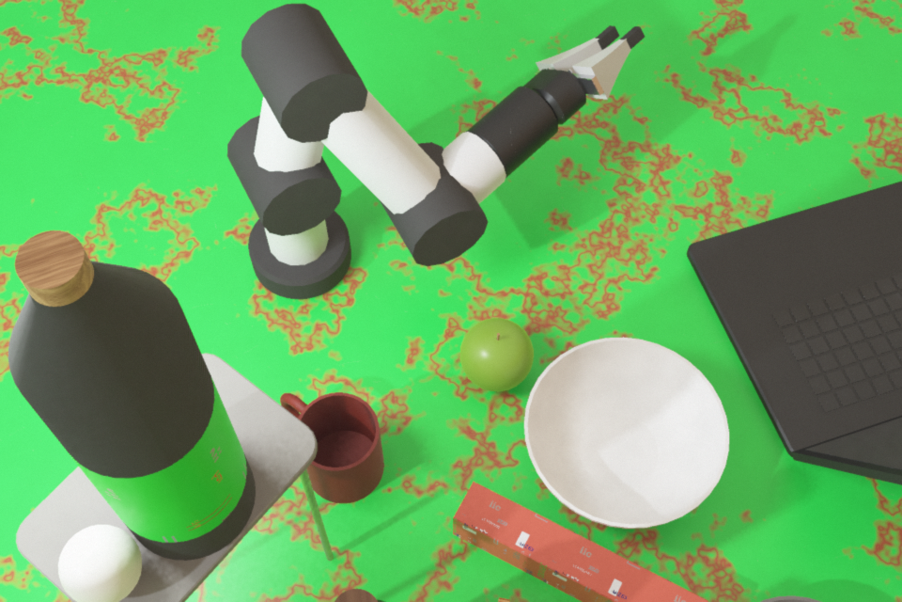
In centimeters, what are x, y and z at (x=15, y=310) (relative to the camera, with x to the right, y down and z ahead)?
(-43.4, 1.0, 113.1)

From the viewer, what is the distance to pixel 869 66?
4.217 ft

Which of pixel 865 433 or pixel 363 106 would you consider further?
pixel 865 433

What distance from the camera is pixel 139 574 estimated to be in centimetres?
72.1

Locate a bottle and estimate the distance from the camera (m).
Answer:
(130,397), 0.544 m

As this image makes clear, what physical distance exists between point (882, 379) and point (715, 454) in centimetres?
19.7

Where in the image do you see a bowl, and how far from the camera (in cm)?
[626,433], 106.5 cm

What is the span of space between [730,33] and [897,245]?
322 mm

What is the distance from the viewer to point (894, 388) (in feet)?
3.54

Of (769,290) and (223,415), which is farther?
(769,290)

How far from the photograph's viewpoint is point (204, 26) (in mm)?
1312

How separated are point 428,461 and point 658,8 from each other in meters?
0.62

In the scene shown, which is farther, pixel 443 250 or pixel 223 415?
pixel 443 250

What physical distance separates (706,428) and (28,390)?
66.0 centimetres

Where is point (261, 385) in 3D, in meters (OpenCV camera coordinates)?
(-0.182, 0.081, 1.092)

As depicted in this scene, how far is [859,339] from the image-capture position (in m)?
1.10

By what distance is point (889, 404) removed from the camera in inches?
42.14

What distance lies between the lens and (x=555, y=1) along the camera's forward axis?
52.45 inches

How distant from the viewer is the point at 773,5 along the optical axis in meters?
1.33
